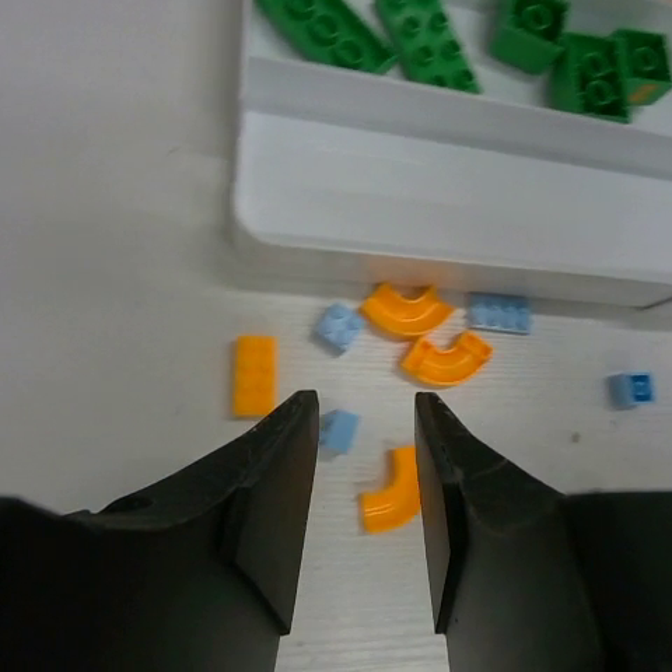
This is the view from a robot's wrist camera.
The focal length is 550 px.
Q: To tap the small light blue brick located at [493, 311] on the edge farthest from the gripper, which edge should the gripper aim for, right or left as seen by the camera?
A: right
Q: Scanning the photo from left to right, which object comes up first: the small orange brick located at [256, 350] or the small light blue brick located at [493, 311]?
A: the small orange brick
Q: After a horizontal flip of the picture, which one should I tell a viewer is the rightmost, the orange curve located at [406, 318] or the small orange brick located at [256, 350]?
A: the small orange brick
